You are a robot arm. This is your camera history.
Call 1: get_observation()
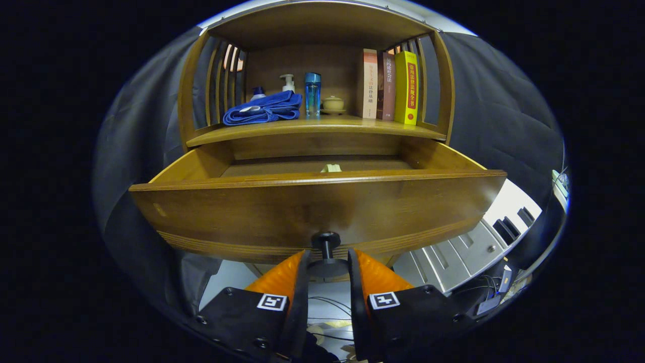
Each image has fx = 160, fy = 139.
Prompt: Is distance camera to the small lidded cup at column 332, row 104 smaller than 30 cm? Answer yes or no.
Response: No.

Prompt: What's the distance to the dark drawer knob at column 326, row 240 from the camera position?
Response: 14.4 cm.

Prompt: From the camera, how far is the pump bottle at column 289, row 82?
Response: 45.1 cm.

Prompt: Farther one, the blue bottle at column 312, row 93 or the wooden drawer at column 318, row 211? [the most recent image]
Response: The blue bottle.

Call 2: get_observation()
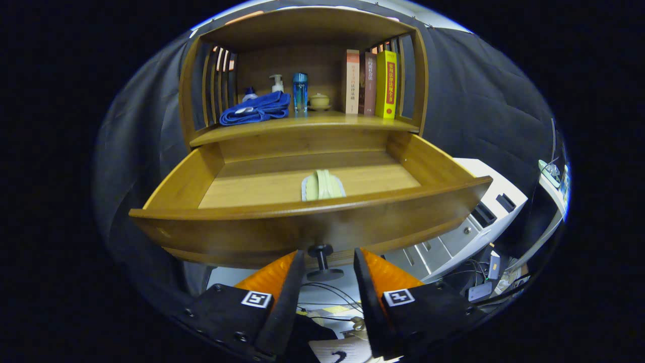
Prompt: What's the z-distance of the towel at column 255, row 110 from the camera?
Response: 35.2 cm.

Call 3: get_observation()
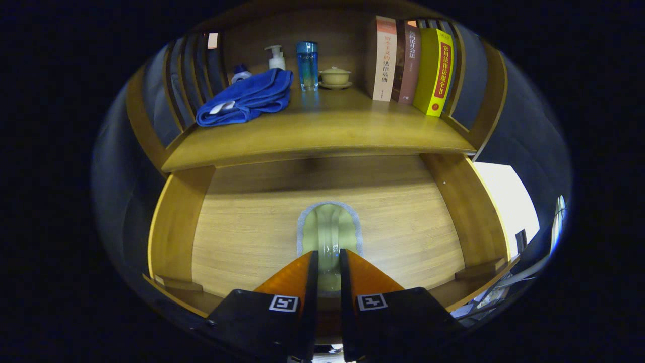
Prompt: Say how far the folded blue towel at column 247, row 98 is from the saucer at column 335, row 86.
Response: 23.7 cm.

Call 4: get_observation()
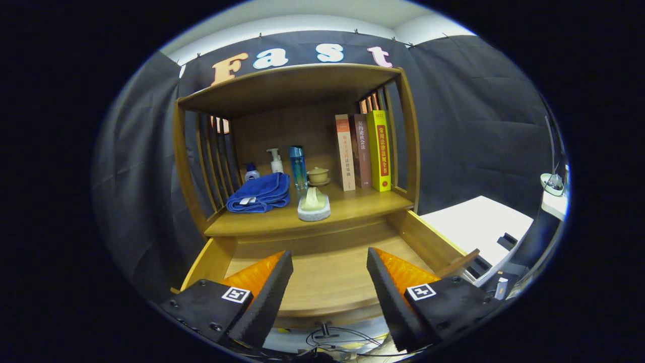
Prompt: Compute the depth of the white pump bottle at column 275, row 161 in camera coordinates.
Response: 61.4 cm.

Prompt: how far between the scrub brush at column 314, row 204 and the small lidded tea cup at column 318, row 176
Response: 26.1 cm.

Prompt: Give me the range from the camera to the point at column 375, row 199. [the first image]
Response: 13.6 cm.

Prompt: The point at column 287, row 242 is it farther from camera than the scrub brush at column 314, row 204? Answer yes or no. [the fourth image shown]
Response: Yes.

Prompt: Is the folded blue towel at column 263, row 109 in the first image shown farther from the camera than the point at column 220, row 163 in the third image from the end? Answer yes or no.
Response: No.

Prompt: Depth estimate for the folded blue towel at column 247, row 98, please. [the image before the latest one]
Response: 21.9 cm.

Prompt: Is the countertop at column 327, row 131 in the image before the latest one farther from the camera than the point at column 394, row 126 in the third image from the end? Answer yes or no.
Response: No.

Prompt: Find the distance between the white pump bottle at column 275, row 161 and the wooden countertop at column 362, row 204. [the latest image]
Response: 39.1 cm.

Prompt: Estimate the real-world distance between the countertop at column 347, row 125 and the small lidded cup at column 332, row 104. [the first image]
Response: 28.9 cm.

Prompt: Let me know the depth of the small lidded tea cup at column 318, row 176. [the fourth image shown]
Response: 60.7 cm.

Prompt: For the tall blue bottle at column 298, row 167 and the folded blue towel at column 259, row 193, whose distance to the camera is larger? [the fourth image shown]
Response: The tall blue bottle.

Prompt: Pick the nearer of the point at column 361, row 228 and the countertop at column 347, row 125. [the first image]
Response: The point at column 361, row 228.

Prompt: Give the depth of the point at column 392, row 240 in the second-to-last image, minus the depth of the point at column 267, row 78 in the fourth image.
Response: -3.9 cm.

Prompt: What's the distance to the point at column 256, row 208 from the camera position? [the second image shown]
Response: 13.0 cm.

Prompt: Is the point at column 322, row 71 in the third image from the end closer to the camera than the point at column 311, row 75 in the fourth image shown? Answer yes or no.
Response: No.

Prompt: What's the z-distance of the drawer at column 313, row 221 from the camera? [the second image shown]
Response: 14.2 cm.

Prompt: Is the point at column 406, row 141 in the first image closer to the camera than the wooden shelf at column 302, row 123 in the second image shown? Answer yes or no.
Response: No.

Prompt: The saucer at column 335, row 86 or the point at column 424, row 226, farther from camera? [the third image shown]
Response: The saucer at column 335, row 86.

